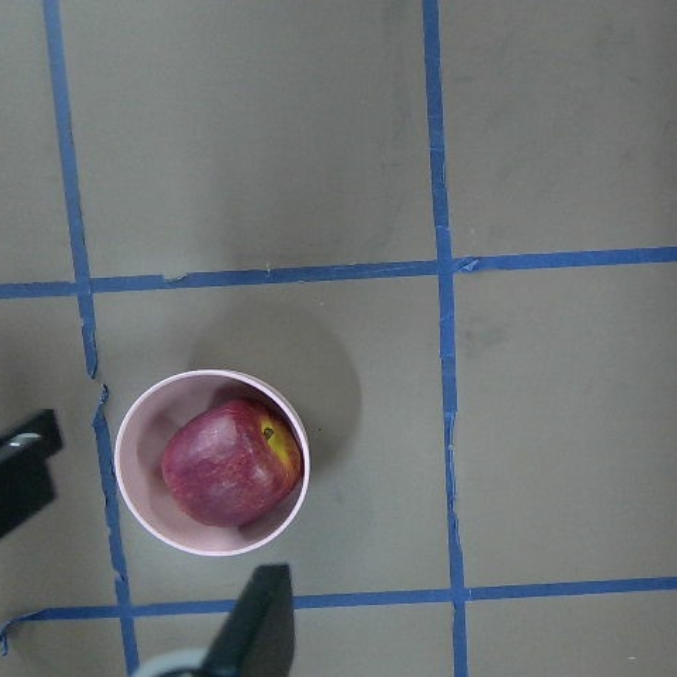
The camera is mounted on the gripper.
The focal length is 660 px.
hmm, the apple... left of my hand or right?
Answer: left
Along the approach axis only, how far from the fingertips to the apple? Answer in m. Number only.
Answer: 0.229
